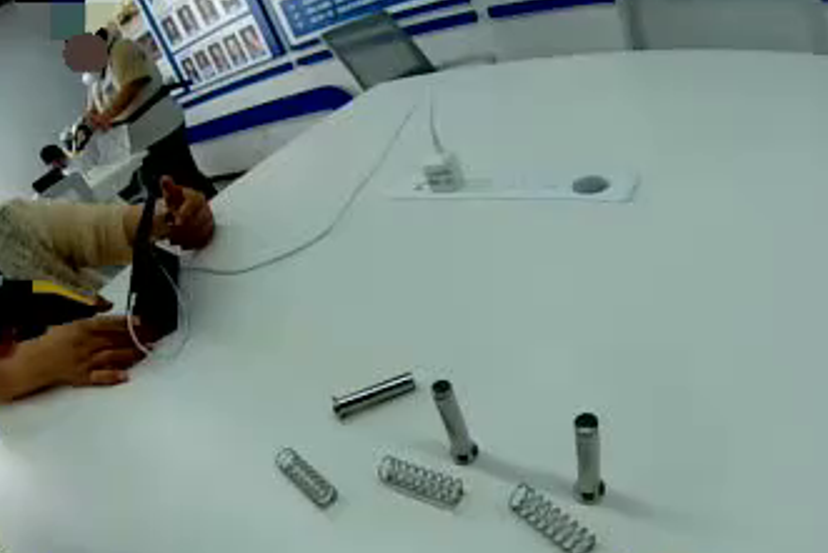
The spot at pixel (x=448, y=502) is 0.0 cm above the table.
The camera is 24.2 cm above the table.
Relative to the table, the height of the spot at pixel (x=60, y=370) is 2.2 cm.
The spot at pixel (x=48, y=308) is 15.5 cm above the table.
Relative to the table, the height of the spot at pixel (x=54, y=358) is 3.7 cm.
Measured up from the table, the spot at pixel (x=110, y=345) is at 2.3 cm.
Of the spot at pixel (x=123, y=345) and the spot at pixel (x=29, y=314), the spot at pixel (x=123, y=345) is lower.
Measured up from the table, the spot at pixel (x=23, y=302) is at 16.9 cm.
